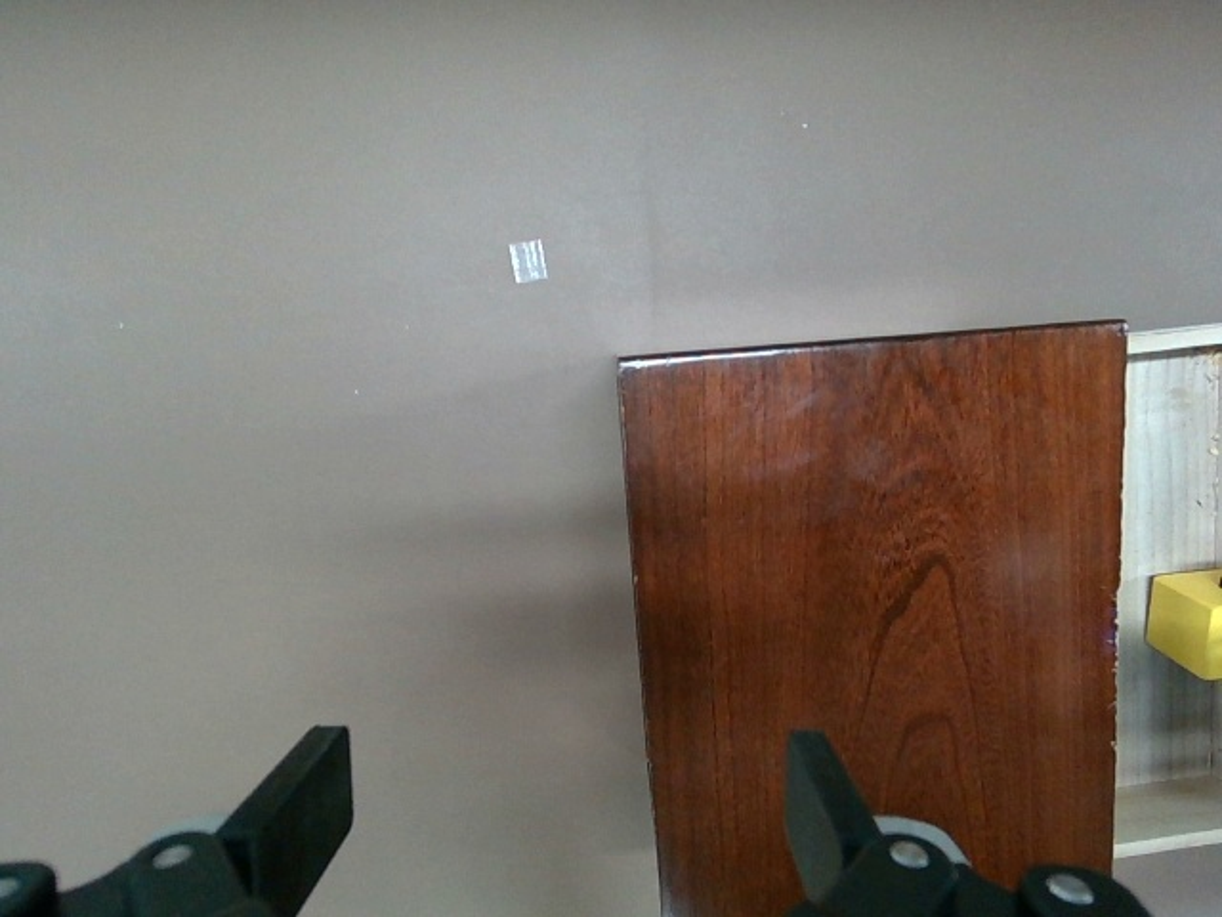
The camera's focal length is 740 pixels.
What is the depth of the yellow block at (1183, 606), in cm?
47.7
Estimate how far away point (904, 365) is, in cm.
36.6
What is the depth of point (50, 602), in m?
0.59
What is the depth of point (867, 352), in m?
0.36
